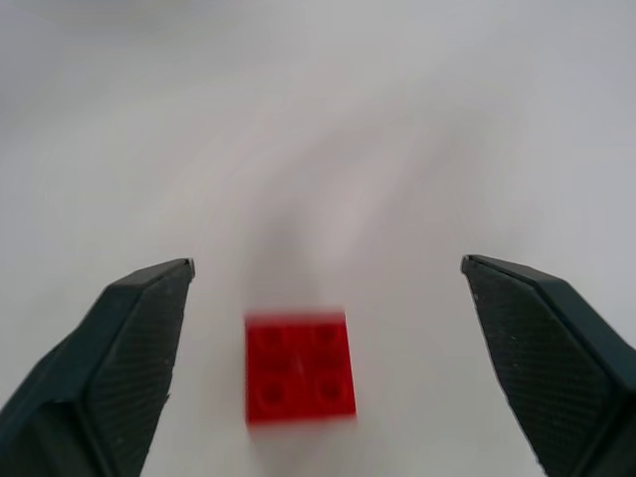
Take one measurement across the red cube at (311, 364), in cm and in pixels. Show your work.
True size ≈ 3.1 cm
Edge pixels: (246, 370), (350, 361)
Size in the image = √((350 − 246)² + (370 − 361)²) = 104 px
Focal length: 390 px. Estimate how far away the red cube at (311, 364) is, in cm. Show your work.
Distance from the camera = focal length × true size ÷ size in the image = 390 × 3.1 ÷ 104 = 11.6 cm
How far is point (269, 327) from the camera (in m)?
0.122
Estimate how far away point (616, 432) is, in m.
0.057
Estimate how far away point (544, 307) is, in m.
0.070
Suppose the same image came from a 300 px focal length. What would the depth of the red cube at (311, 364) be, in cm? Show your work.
Distance from the camera = focal length × true size ÷ size in the image = 300 × 3.1 ÷ 104 = 8.9 cm
